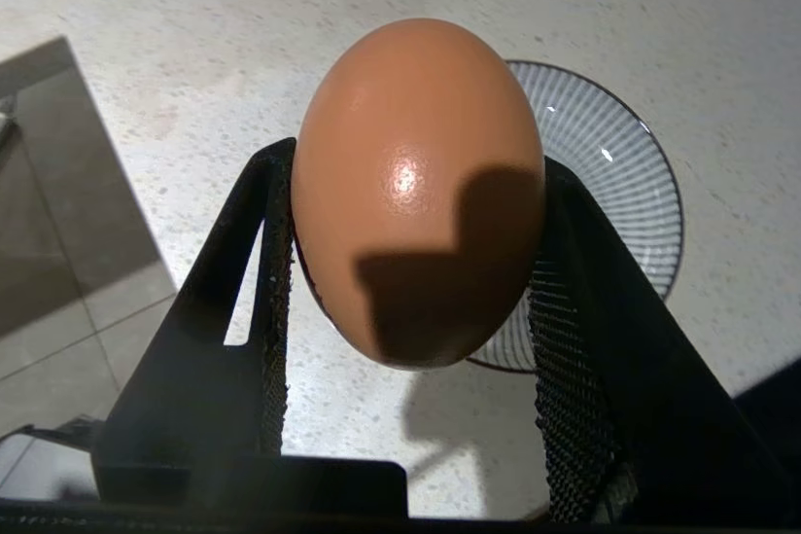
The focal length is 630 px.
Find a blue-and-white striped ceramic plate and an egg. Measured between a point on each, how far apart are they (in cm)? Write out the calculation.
Blue-and-white striped ceramic plate: pixel (595, 136), depth ~ 37.5 cm
Egg: pixel (418, 170), depth ~ 8.8 cm
Gap across the image ~ 14.0 cm
Depth gap = 37.5 - 8.8 = 28.7 cm
Total distance = sqrt(gap across the image**2 + depth gap**2) = sqrt(14.0**2 + 28.7**2) = 31.9 cm
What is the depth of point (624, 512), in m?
0.065
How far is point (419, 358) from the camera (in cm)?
9.8
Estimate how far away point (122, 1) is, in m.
0.421
